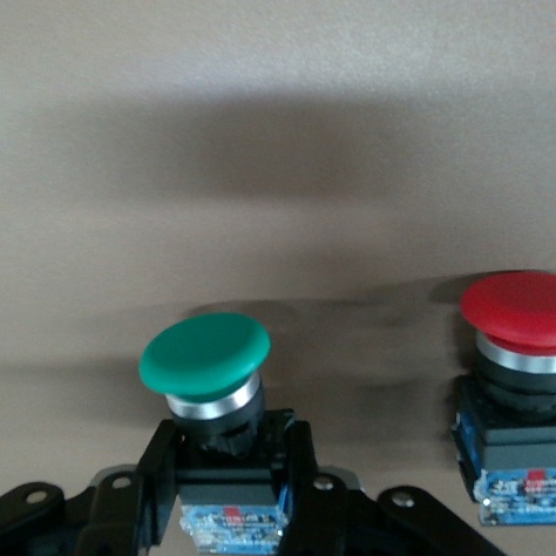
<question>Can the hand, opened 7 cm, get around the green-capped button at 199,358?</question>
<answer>yes</answer>
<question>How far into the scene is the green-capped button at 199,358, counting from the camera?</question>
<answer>12.8 cm.</answer>
